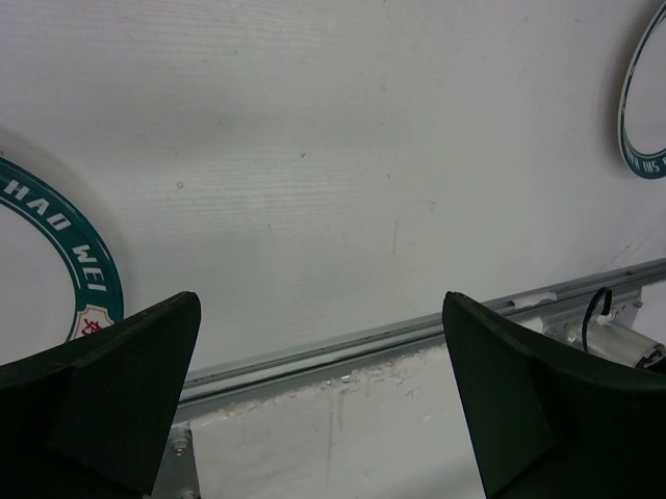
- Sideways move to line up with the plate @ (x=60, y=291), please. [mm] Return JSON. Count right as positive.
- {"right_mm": -162}
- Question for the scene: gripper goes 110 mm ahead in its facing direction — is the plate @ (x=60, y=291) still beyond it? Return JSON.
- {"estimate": false}
